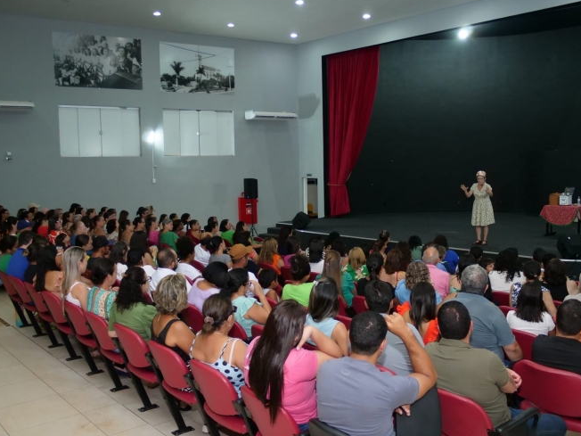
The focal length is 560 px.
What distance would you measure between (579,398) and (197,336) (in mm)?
2068

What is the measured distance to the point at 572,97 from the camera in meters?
12.8

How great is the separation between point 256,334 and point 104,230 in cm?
583

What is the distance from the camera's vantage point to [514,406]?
3.21 meters

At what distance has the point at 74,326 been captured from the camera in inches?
186

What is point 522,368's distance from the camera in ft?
9.74

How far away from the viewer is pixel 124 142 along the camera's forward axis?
39.6 feet

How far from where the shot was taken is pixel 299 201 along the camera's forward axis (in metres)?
14.2

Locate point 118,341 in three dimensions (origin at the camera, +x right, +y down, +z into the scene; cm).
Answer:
(-120, 86, 395)

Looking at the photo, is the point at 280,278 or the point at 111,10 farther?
the point at 111,10

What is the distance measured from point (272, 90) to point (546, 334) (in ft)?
35.4

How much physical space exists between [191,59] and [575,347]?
442 inches

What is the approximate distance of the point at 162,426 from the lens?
3.78 metres

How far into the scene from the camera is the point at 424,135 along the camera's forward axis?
46.8 feet

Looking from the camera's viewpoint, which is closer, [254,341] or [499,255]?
[254,341]

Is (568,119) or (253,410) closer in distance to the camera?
(253,410)

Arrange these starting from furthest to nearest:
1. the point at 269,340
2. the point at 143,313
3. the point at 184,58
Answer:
the point at 184,58 → the point at 143,313 → the point at 269,340

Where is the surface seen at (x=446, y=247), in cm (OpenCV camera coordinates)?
(183, 34, 649)

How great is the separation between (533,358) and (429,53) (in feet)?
39.5

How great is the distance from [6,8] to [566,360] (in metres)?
10.8

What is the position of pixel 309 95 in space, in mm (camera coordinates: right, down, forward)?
(468, -2968, 13579)

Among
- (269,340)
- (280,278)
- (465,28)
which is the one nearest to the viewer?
(269,340)

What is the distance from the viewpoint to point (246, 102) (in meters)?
13.3
